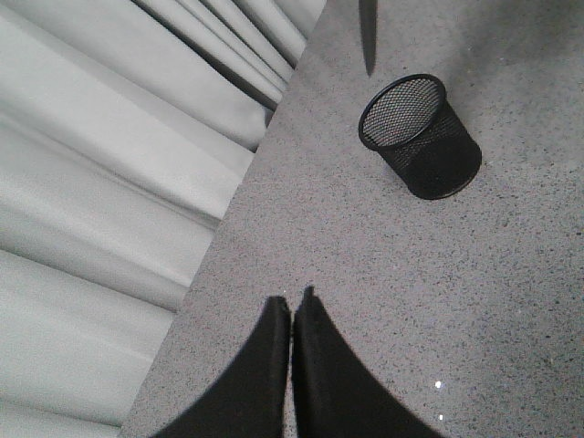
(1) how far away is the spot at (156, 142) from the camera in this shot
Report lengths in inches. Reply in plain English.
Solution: Approximately 24.6 in.
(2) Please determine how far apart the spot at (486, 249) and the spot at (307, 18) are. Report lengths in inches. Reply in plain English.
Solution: The distance is about 24.7 in.
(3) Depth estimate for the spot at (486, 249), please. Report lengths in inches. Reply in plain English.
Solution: Roughly 15.8 in.
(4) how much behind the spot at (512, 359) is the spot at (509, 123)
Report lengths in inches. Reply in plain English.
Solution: By about 4.5 in.
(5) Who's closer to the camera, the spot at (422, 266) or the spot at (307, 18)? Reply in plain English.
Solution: The spot at (422, 266) sits closer.
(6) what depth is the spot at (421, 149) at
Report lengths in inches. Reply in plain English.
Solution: It's roughly 16.0 in from the lens.
